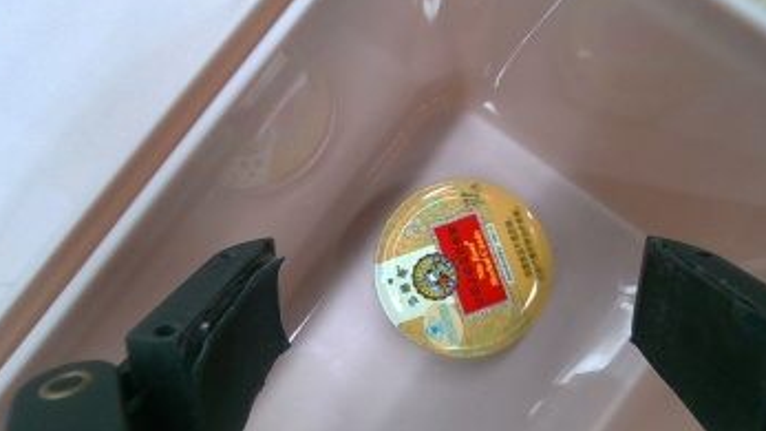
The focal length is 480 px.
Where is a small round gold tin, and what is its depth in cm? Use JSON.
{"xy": [462, 268], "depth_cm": 18.5}
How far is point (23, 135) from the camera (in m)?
0.23
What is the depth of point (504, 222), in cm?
18.6
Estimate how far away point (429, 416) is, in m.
0.21
